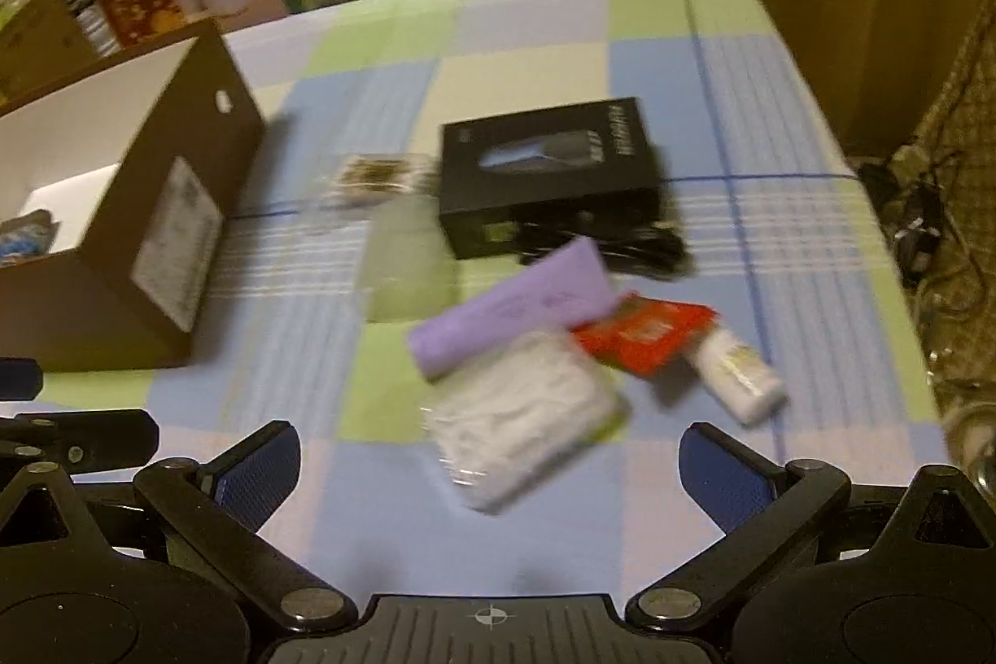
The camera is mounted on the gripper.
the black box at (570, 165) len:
12 centimeters
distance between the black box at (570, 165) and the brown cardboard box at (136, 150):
26 centimeters
